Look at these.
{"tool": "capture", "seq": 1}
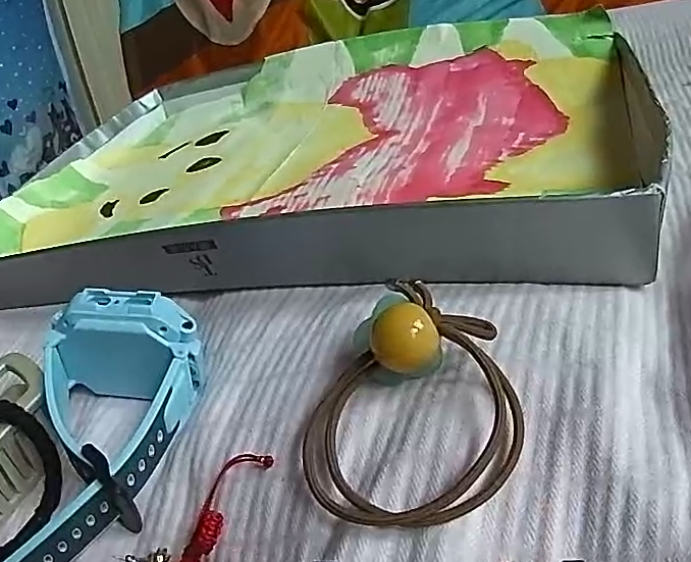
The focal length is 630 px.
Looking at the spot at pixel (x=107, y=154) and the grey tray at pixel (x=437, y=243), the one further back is the spot at pixel (x=107, y=154).
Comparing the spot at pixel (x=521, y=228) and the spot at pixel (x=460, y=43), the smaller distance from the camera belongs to the spot at pixel (x=521, y=228).
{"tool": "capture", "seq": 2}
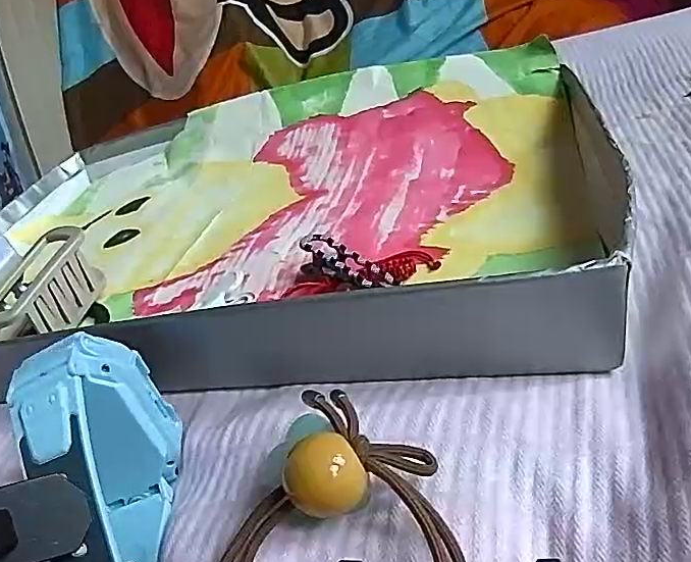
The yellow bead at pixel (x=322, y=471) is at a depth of 4.8 inches.
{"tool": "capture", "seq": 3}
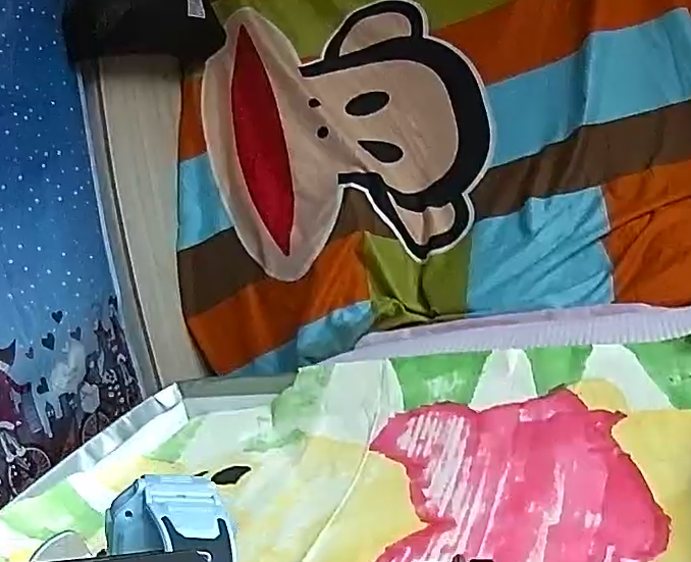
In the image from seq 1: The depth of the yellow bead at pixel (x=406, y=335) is 6.1 inches.
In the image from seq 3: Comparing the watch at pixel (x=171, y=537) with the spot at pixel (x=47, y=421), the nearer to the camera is the watch at pixel (x=171, y=537).
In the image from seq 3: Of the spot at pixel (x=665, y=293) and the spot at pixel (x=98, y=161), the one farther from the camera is the spot at pixel (x=98, y=161).
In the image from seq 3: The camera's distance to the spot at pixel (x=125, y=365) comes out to 48.0 inches.
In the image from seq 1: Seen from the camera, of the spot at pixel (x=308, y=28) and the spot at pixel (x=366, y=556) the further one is the spot at pixel (x=308, y=28).
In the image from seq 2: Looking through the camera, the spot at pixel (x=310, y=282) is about 9.0 inches away.
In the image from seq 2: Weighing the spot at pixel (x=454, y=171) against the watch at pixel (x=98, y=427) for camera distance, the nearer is the watch at pixel (x=98, y=427).
